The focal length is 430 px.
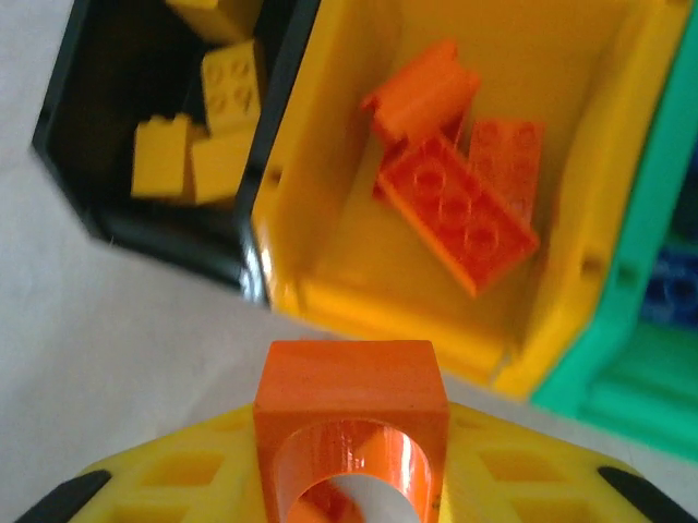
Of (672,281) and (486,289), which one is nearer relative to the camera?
(672,281)

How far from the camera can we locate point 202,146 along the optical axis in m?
0.224

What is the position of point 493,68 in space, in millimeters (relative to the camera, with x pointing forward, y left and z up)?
(216, -76, 99)

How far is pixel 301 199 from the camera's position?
175 millimetres

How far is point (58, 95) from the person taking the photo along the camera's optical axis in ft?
0.636

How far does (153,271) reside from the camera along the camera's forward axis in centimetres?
26.7

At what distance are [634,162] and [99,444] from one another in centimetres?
31.7

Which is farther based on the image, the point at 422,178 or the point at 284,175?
the point at 422,178

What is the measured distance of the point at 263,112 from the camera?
16.6cm

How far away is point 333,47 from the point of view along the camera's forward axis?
16.1 centimetres

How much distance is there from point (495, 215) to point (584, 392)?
0.244 ft

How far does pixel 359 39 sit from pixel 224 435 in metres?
0.165

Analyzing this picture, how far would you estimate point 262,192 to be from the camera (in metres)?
0.162

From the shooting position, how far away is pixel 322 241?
0.215m

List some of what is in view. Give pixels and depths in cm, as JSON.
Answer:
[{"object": "yellow-orange bin", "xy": [382, 316], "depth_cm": 18.2}, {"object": "orange brick", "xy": [349, 386], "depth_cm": 7.4}]

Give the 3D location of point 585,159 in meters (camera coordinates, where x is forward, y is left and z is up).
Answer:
(0.152, -0.086, 0.037)

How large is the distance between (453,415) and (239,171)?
174 millimetres

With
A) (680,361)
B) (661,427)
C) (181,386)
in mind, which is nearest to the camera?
(661,427)
